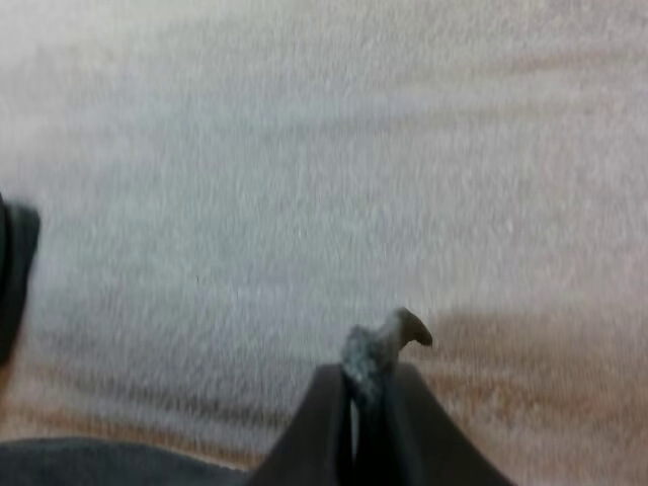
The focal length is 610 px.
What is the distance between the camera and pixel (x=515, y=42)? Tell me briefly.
The camera sees pixel (x=515, y=42) at a depth of 46.3 centimetres.
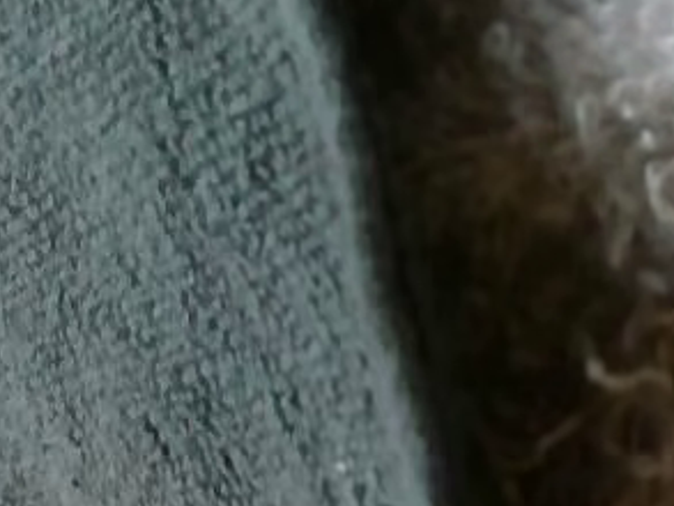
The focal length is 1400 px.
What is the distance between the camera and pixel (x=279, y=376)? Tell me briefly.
The camera sees pixel (x=279, y=376) at a depth of 13.3 centimetres.
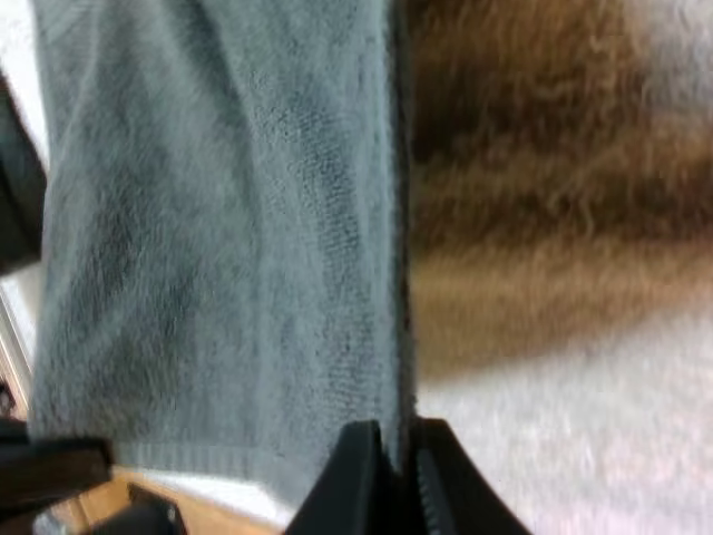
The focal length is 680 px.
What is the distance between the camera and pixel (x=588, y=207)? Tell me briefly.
The camera sees pixel (x=588, y=207) at a depth of 17.9 centimetres.
